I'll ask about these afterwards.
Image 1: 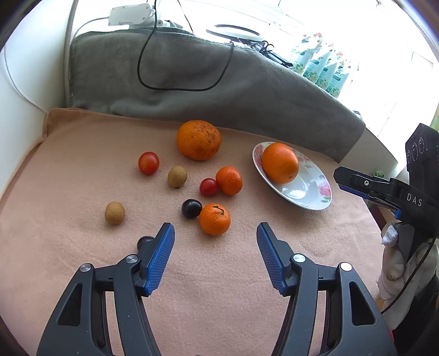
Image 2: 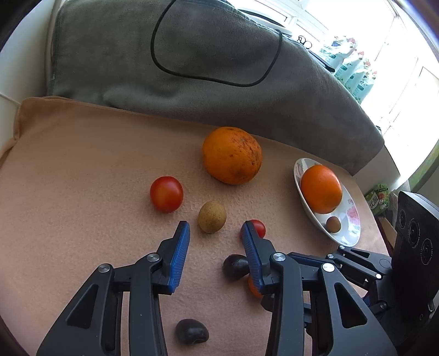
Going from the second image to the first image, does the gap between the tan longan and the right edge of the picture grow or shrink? Grow
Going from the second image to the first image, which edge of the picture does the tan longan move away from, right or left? Right
